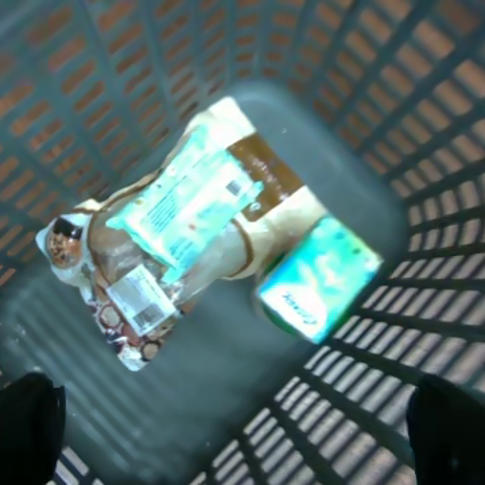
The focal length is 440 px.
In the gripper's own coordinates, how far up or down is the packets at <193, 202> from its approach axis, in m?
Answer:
The up/down offset of the packets at <193, 202> from the tool axis, in gripper coordinates, is 0.055 m down.
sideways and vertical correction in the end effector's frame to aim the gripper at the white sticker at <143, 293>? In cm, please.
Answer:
Move 6.6 cm to the left and 12.4 cm down.
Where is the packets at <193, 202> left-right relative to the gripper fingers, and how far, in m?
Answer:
0.024 m to the left, more or less.
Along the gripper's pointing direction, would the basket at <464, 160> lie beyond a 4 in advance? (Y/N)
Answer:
Y
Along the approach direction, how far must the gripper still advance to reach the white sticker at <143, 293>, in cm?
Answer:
About 23.7 cm along the axis.
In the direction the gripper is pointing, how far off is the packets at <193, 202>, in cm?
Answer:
About 26.4 cm along the axis.
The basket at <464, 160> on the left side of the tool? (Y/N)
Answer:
N
